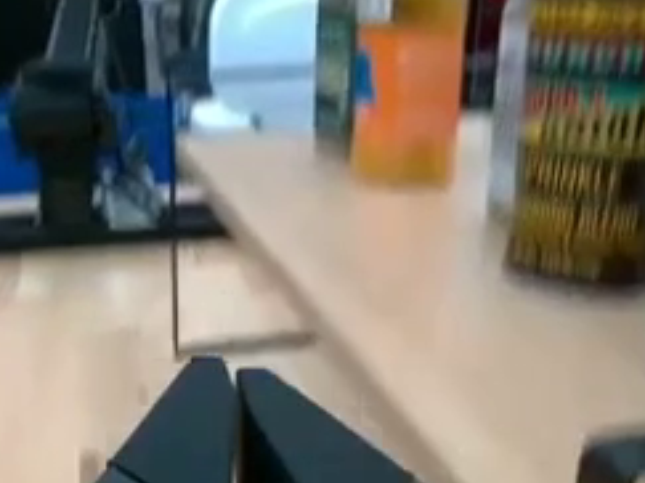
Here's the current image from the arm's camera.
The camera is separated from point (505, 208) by 33.5 centimeters.
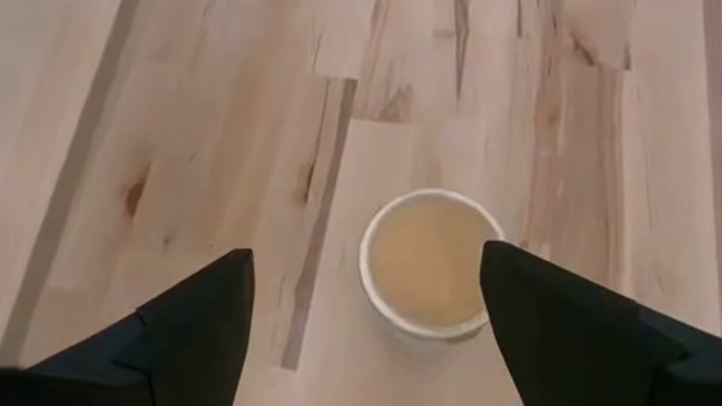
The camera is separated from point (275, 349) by 29.5 centimeters.
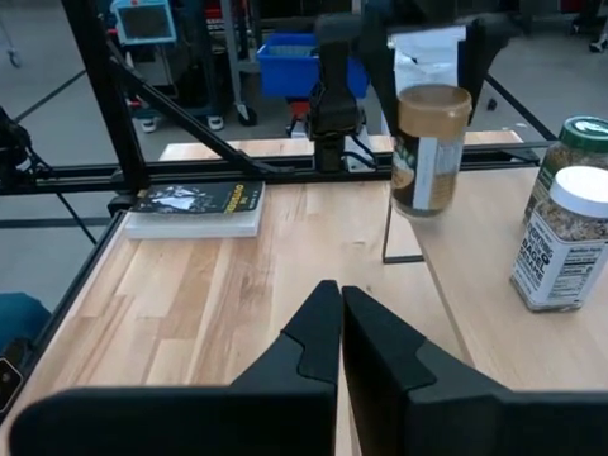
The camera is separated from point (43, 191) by 78.5 centimeters.
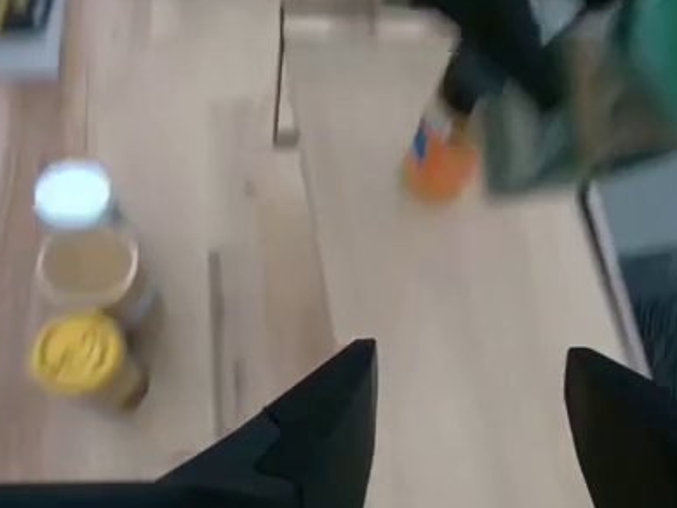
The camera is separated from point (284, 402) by 7.9 centimeters.
